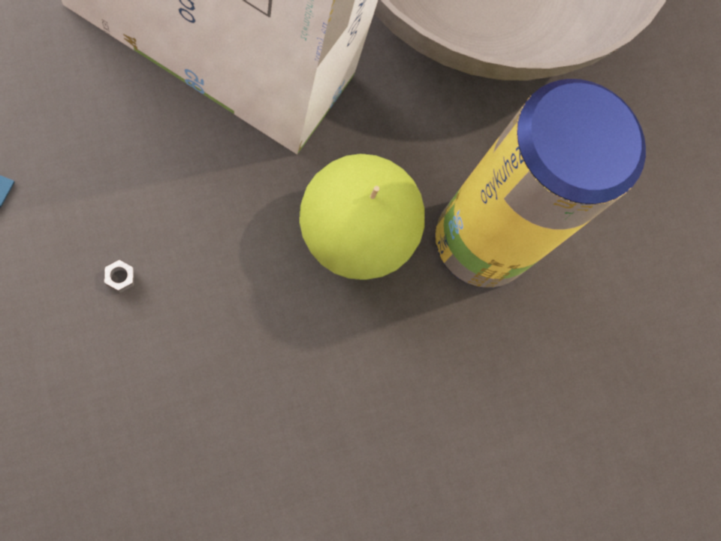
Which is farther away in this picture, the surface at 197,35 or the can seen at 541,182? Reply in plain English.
My answer is the surface at 197,35.
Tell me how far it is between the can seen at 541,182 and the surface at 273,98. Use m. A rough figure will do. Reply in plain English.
Around 0.15 metres.
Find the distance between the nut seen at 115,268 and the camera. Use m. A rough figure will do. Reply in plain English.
Around 0.40 metres.
